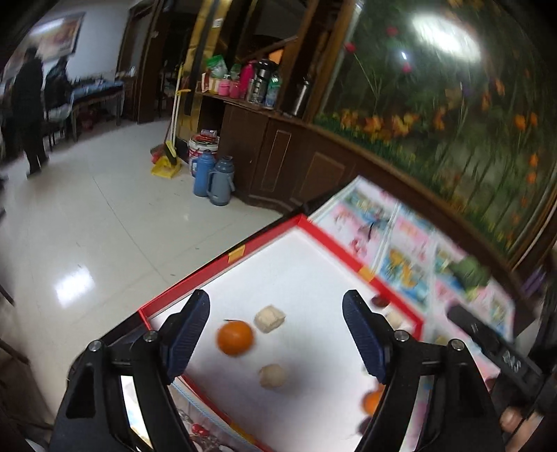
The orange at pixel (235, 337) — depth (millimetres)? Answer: 168 millimetres.
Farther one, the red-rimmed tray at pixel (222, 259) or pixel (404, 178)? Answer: Pixel (404, 178).
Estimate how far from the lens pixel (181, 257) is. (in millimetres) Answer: 1172 millimetres.
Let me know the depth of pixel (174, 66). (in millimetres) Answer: 2586 millimetres.
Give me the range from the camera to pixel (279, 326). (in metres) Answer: 0.213 metres.
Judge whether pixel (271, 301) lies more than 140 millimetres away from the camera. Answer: Yes.
